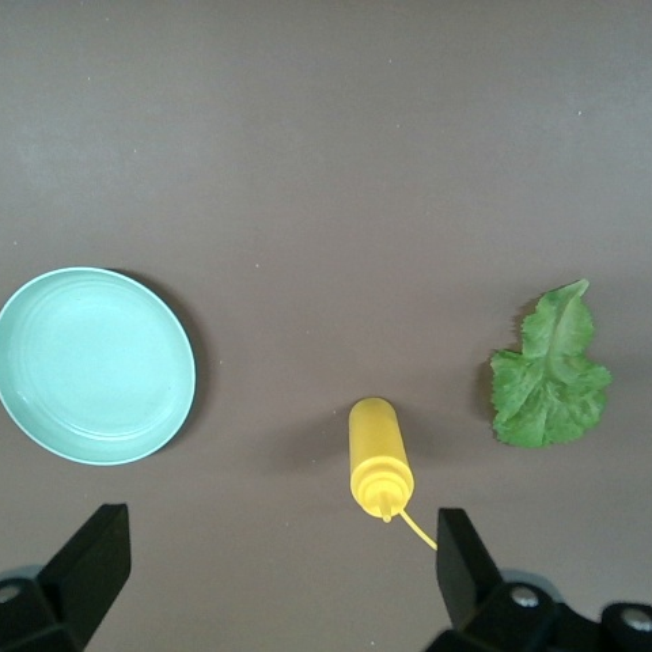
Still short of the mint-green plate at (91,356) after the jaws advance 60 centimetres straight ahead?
no
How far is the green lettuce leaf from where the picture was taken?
approx. 50.8 centimetres
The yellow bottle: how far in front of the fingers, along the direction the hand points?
approx. 20.7 centimetres
